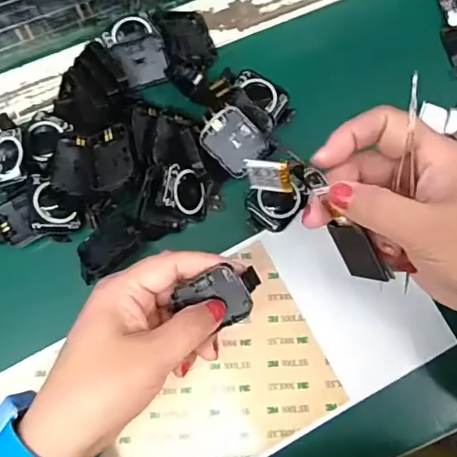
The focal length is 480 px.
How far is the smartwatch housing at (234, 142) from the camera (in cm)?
31.9
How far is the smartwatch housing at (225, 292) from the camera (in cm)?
26.8
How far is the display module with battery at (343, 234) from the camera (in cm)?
25.9
